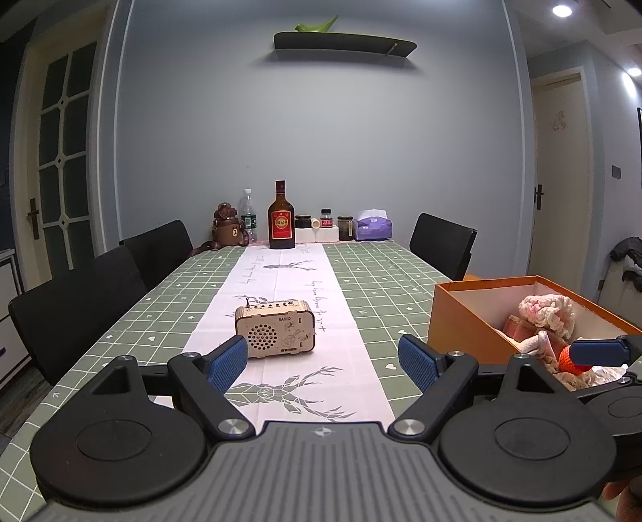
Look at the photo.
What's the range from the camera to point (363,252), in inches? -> About 40.8 inches.
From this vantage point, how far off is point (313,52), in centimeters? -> About 104.6 centimeters.
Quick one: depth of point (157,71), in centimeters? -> About 98.2 centimeters.
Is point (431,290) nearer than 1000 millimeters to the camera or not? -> Yes.
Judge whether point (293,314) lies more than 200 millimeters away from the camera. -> Yes.
